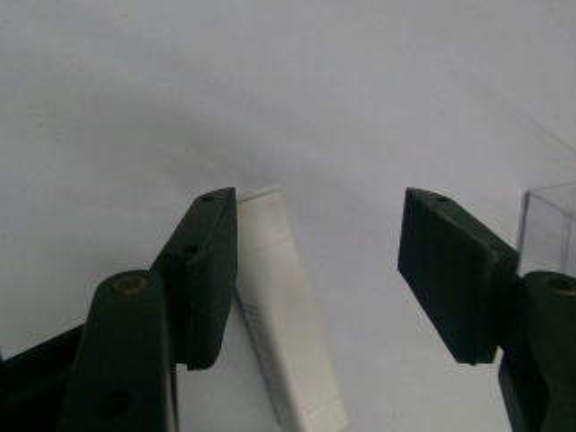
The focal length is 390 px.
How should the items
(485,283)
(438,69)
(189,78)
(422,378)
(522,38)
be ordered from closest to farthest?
(485,283)
(189,78)
(422,378)
(438,69)
(522,38)

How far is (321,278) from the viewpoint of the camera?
0.164 meters

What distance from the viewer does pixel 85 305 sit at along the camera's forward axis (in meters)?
0.125

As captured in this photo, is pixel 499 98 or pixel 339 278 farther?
pixel 499 98

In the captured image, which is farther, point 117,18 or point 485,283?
point 117,18

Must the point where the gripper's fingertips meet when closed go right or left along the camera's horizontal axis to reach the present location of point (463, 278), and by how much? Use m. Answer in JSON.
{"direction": "right", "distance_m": 0.026}

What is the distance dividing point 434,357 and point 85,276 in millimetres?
156

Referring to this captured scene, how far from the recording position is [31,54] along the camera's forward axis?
12.6cm

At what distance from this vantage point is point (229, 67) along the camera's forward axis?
15.5cm

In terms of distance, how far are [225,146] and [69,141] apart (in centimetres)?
5.3

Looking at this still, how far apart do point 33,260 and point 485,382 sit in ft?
0.688

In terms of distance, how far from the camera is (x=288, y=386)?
0.131 meters

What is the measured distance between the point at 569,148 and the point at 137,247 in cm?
27.1

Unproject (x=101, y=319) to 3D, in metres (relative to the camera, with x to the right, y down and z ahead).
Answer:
(-0.029, 0.016, 0.062)

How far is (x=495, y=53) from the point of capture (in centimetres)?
22.9

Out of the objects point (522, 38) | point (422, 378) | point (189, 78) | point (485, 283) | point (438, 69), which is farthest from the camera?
point (522, 38)

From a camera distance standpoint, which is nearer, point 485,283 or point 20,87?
point 485,283

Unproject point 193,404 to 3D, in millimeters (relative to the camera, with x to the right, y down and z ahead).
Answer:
(-33, 66, 136)

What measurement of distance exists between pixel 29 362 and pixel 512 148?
247 millimetres

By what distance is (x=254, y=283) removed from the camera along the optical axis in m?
0.131

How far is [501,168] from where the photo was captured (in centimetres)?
22.1

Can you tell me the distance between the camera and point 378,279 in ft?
0.580

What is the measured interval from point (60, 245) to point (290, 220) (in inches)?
3.23

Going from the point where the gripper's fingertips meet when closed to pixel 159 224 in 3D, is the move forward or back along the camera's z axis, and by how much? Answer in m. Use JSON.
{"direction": "forward", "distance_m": 0.026}

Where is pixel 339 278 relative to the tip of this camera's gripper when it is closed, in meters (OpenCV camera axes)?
(0.011, 0.025, 0.056)

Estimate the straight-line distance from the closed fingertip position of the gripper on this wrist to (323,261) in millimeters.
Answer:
57

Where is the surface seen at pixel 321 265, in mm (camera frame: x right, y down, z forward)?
(14, 21, 165)
